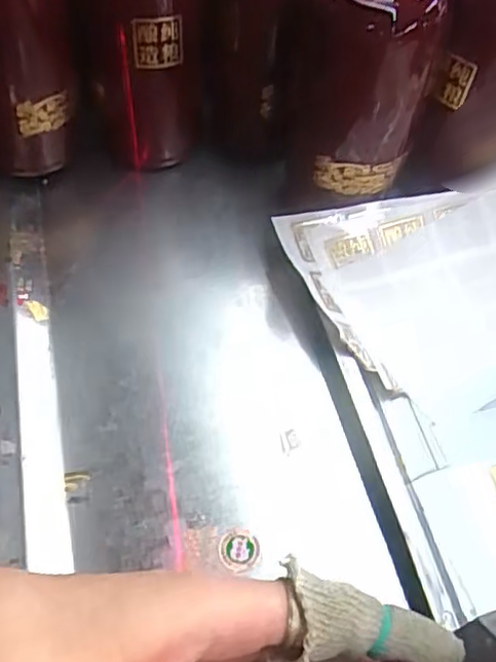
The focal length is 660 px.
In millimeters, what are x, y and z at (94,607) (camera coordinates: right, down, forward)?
(-43, 77, 185)

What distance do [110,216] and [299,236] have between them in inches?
5.68

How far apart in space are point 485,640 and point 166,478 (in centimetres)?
18.1

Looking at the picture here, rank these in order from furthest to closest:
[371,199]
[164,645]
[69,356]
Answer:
[371,199]
[69,356]
[164,645]

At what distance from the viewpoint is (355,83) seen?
0.409 meters

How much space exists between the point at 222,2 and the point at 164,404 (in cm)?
28.0

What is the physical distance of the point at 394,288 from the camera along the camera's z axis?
1.397ft

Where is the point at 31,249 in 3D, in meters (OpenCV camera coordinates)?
(-0.146, -0.055, 0.449)

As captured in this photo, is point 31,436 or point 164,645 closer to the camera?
point 164,645

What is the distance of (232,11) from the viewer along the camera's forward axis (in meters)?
0.462

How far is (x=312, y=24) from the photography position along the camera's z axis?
15.80 inches

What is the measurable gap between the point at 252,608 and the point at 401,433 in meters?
0.201

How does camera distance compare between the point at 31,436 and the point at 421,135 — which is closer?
the point at 31,436

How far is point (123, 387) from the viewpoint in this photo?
38.8 centimetres

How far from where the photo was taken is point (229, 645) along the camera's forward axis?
0.192 metres

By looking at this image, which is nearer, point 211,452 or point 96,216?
point 211,452

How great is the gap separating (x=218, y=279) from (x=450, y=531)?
8.39 inches

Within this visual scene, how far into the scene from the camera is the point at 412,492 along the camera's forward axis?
0.358 meters

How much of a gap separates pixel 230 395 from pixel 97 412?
77 millimetres

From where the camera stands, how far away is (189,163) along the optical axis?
1.658 ft

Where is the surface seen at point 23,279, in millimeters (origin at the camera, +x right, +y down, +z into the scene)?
(-146, -34, 433)

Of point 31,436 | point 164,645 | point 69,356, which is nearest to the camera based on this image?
point 164,645

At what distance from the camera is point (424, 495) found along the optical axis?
0.357 metres
